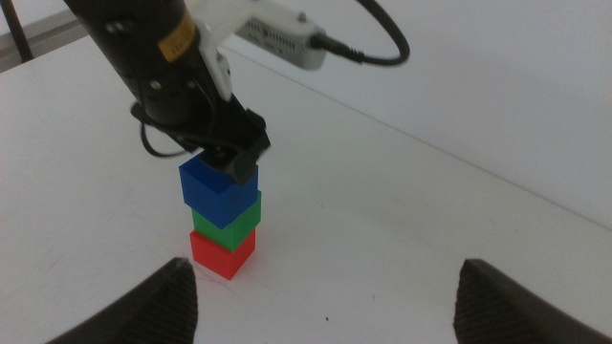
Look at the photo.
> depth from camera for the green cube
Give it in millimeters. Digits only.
438
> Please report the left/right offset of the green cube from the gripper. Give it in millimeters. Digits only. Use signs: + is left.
87
